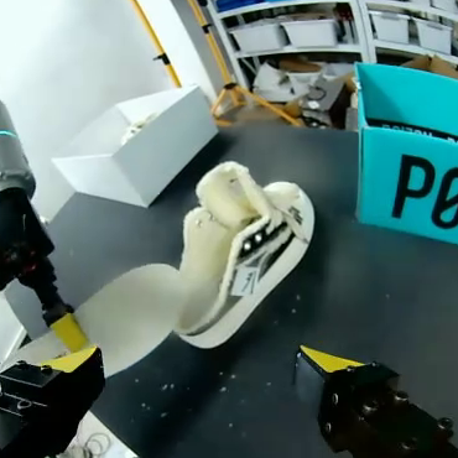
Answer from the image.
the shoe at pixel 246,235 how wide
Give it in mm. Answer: ~127 millimeters
